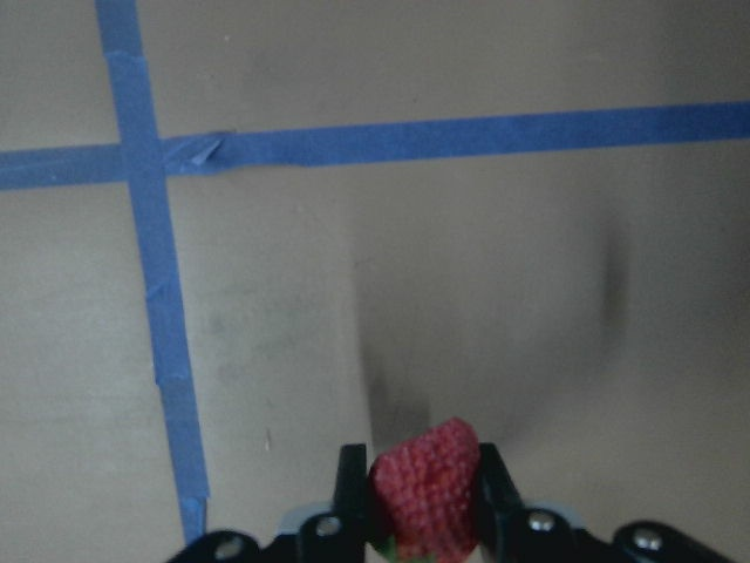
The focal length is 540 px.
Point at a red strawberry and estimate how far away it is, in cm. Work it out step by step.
Position in the image: (423, 480)
Edges: (374, 490), (472, 490)
Size in pixels = 472 - 374 = 98 px
Actual size ~ 2.5 cm
Distance = focal length * actual size / size in pixels = 540 * 2.5 / 98 = 13.8 cm
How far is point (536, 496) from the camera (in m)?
0.172
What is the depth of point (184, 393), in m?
0.160
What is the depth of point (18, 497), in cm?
16.5
